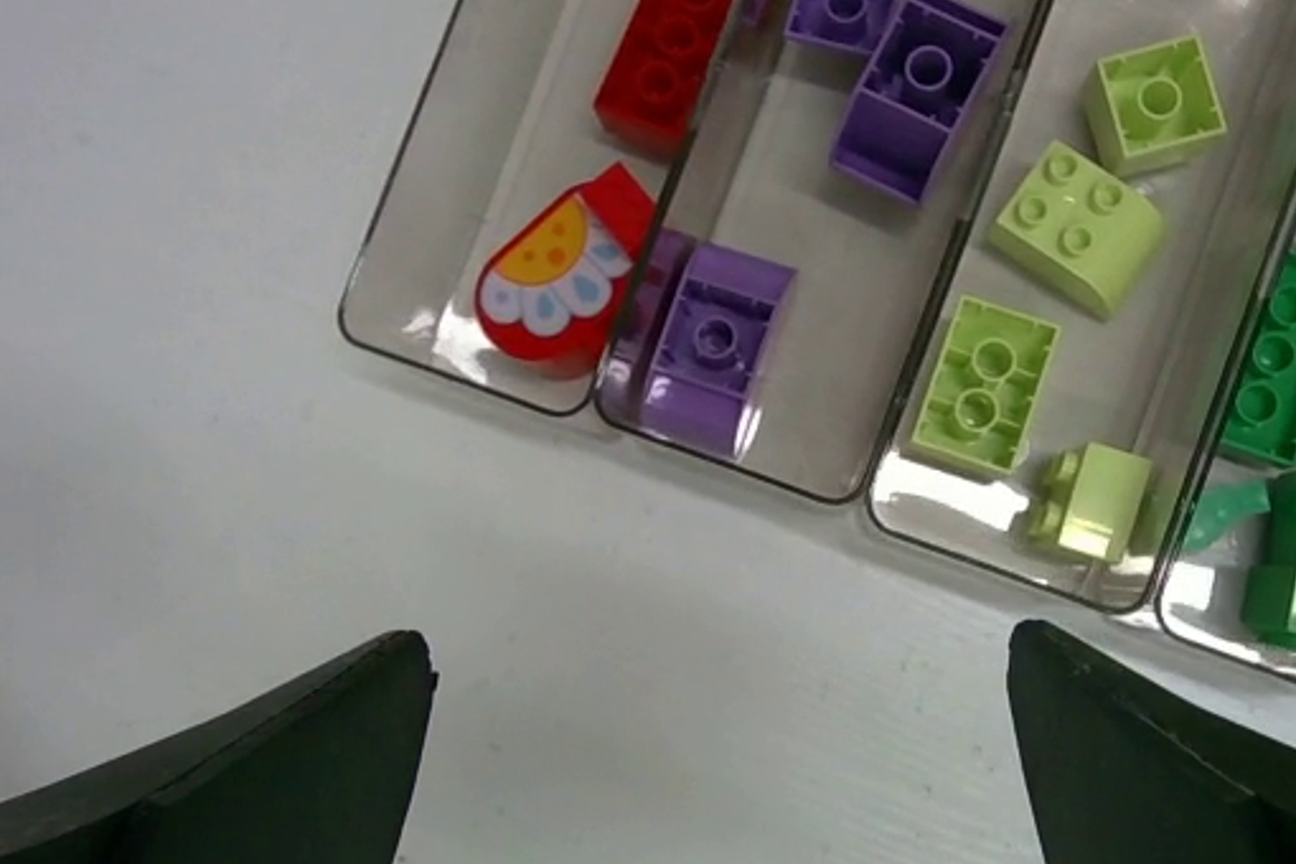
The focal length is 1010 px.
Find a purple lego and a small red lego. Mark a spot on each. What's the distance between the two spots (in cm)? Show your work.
Purple lego: pixel (931, 64), depth: about 29.1 cm
Small red lego: pixel (552, 288), depth: about 30.2 cm
Offset across the image: about 12.9 cm
Depth offset = 30.2 - 29.1 = 1.1 cm
Straight-line distance = sqrt(offset across the image^2 + depth offset^2) = sqrt(12.9^2 + 1.1^2) = 12.9 cm
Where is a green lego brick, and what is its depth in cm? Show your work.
Pixel: (1078, 224)
Edge pixels: (1020, 190), (1141, 270)
Apparent size = sqrt((1141 - 1020)^2 + (270 - 190)^2) = 145 px
Real size: about 4.5 cm
Distance from the camera = focal length * real size / apparent size = 1010 * 4.5 / 145 = 31.3 cm
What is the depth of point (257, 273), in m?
0.346
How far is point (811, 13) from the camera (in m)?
0.317
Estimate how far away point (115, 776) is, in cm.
9.2
